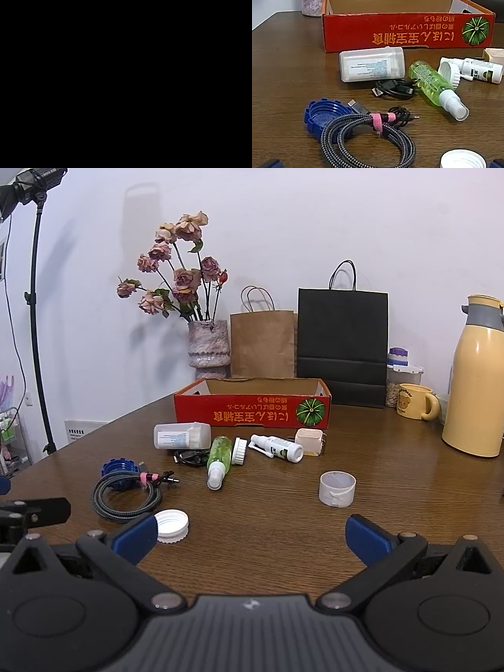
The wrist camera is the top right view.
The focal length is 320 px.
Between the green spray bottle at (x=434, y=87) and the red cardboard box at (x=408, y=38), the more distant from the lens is the red cardboard box.
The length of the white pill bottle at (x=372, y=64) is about 86 millimeters.
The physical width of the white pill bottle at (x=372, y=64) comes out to 41 millimeters.
